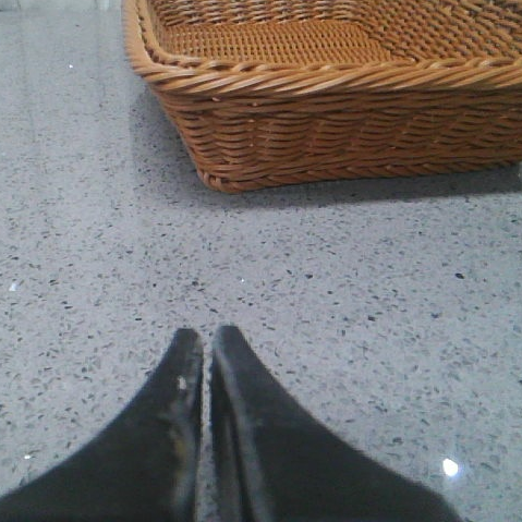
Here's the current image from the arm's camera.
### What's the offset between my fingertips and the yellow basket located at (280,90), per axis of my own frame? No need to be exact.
3 centimeters to the right / 5 centimeters up / 11 centimeters forward

